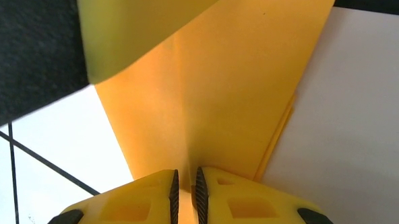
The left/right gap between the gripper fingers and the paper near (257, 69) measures 18 mm right.
